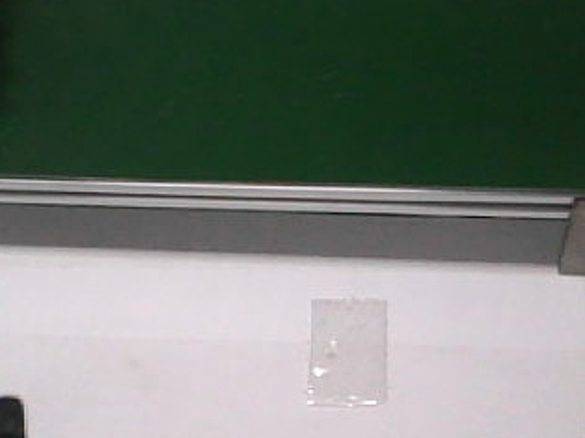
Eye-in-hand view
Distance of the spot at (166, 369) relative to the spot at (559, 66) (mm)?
They're about 188 millimetres apart.
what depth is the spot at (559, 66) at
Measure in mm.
The depth is 312 millimetres.
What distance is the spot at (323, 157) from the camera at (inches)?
Roughly 12.3 inches.
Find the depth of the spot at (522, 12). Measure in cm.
32.2 centimetres from the camera.
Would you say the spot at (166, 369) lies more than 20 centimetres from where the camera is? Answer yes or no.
yes
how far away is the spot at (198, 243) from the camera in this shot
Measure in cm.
38.7 centimetres, roughly.
